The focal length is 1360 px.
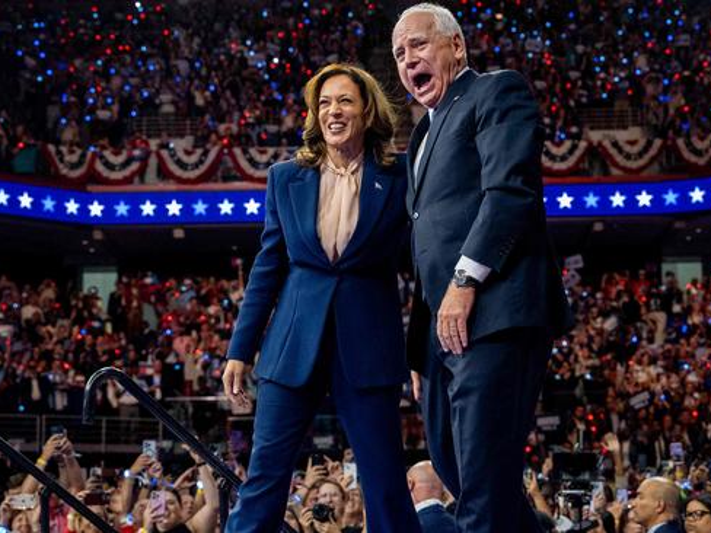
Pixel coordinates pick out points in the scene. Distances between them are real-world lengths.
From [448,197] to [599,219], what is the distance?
19221mm

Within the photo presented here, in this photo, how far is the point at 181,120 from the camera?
2300cm

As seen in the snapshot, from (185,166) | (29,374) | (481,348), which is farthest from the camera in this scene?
(185,166)

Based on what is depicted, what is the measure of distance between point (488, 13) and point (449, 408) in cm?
2216

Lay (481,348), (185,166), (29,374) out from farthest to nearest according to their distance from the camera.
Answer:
(185,166) → (29,374) → (481,348)

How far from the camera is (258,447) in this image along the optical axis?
3.68 meters

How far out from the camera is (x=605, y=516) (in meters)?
8.35

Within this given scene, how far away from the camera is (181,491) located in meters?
7.61

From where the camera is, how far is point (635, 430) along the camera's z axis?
1483 cm

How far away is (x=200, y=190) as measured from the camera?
71.9ft

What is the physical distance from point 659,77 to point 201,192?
785 cm

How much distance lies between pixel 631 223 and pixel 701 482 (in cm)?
1386

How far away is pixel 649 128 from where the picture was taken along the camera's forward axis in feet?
73.1

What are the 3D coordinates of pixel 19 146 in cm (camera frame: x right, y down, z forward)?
(-524, -188, 2142)

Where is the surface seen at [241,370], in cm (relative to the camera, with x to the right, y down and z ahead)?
(-32, 30, 387)

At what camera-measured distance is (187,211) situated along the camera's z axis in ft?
72.3

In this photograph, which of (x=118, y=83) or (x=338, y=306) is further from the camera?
(x=118, y=83)

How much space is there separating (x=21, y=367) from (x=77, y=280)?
396 inches

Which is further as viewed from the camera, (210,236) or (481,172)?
(210,236)

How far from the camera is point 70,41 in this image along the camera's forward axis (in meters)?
25.2

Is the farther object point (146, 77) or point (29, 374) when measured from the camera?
point (146, 77)

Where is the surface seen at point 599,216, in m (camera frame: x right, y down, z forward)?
(3.94, -0.81, 21.91)

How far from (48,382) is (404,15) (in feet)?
42.2
